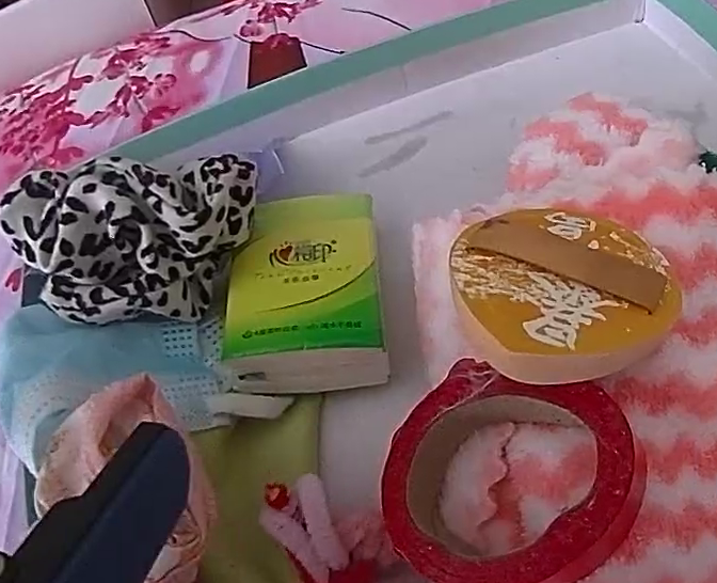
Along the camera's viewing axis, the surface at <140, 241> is 180 mm out.
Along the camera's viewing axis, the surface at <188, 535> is 143 mm out.
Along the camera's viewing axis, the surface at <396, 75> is 269 mm out.
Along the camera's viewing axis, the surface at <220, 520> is 171 mm out.
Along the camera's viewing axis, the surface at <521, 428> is 151 mm out.
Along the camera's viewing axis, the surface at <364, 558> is 158 mm out.
